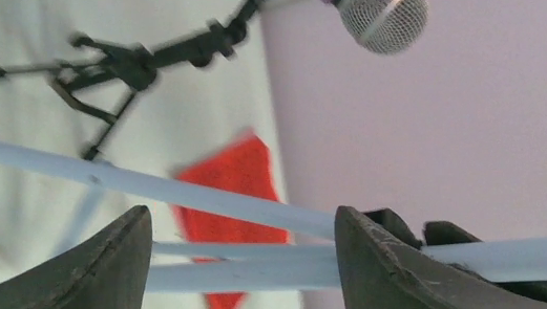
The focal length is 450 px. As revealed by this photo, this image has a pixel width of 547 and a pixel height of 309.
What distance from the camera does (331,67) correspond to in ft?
2.956

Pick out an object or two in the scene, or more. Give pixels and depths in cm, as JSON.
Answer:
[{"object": "black mic mount", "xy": [118, 65], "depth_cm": 35.2}]

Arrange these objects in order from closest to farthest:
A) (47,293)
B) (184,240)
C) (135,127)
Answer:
(47,293)
(135,127)
(184,240)

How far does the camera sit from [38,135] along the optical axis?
388 millimetres

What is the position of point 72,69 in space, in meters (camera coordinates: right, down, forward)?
(-0.174, -0.074, 0.382)

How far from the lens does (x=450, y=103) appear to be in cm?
81.2

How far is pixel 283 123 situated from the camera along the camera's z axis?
93.4 centimetres

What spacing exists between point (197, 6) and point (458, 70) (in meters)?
0.463

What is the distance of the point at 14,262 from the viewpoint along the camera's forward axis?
346 millimetres

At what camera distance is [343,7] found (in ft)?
0.936

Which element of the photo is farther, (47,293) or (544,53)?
(544,53)

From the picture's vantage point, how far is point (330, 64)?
90.1 cm

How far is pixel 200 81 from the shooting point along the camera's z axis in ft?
2.171

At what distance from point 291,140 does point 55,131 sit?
22.56 inches

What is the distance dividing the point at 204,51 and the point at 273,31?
0.645 metres

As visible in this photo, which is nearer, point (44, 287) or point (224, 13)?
point (44, 287)

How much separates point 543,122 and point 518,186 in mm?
113

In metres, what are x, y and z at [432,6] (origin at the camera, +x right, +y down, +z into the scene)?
(0.285, -0.267, 0.831)
